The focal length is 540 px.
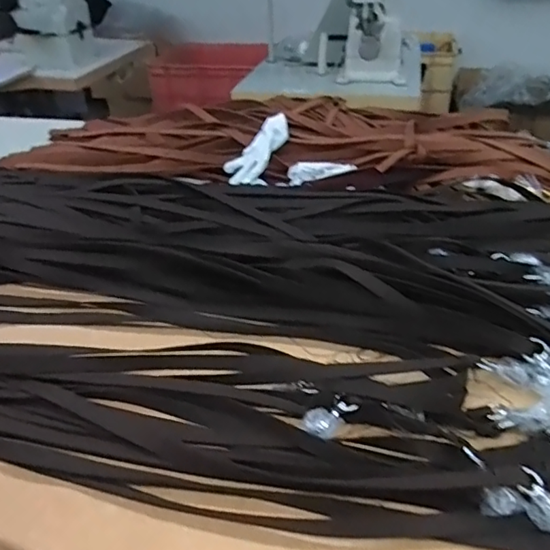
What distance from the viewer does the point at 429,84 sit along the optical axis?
2608 millimetres

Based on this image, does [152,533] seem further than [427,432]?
No

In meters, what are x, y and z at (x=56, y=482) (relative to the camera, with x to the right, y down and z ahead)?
(-0.183, 0.173, 0.451)

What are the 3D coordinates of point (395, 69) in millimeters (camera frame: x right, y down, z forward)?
(328, -562, 1471)

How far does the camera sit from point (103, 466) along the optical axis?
1.526 ft

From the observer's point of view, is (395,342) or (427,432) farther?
(395,342)

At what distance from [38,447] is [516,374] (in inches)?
17.47

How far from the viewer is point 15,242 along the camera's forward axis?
71.9 cm

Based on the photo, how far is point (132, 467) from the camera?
465 millimetres

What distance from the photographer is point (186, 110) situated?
3.481 feet

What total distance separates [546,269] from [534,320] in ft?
0.298

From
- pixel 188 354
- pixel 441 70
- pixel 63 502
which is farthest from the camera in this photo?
pixel 441 70

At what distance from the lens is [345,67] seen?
1475mm

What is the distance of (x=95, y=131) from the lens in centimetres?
103.6

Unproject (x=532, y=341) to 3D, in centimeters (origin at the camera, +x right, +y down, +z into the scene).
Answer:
(24.7, 6.4, 51.6)

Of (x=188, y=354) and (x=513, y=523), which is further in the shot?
(x=188, y=354)

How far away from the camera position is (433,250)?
62.2cm

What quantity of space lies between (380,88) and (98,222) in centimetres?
102.5

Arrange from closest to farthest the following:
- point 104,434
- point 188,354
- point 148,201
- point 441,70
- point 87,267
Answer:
point 104,434 < point 188,354 < point 87,267 < point 148,201 < point 441,70

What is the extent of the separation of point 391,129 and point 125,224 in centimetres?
47.9

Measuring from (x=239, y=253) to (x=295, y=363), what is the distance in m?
0.173

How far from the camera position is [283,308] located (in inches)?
24.23

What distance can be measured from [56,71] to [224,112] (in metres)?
0.899
